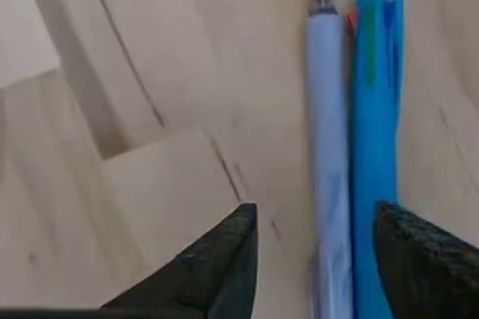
Should a centred tool travel away from or towards the right side of the frame to grab the pale slim pen near (326, 27)?
towards
Would shoving the pale slim pen near (326, 27) leftward bring it closer to the middle of the picture?
yes
